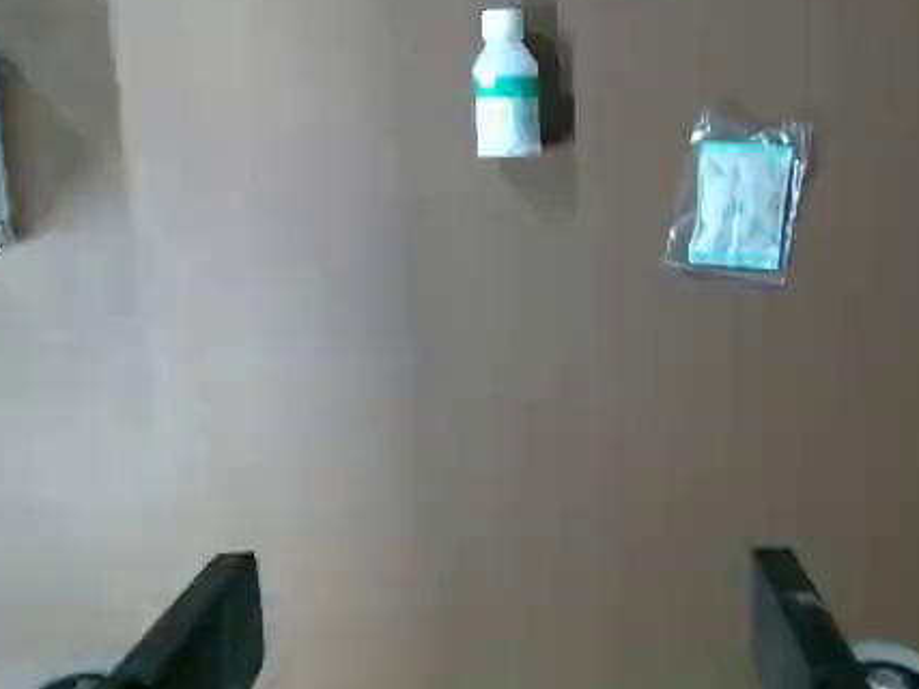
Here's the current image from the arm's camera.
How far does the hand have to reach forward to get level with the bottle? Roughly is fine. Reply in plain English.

The bottle is 42cm ahead.

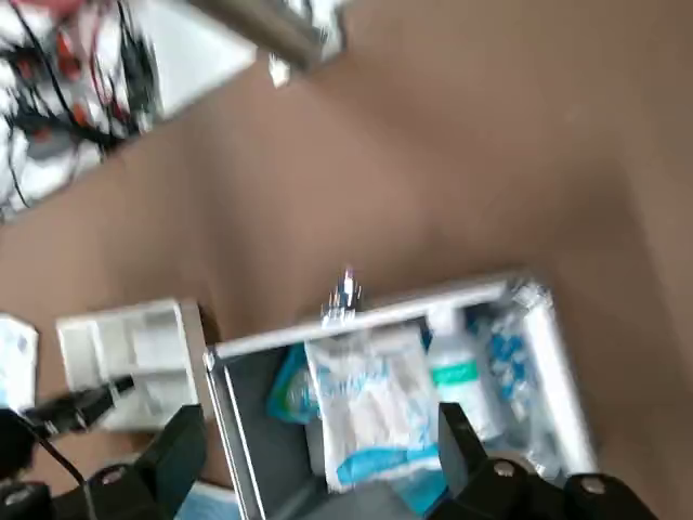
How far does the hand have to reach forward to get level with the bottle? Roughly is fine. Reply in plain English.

The bottle is 14cm ahead.

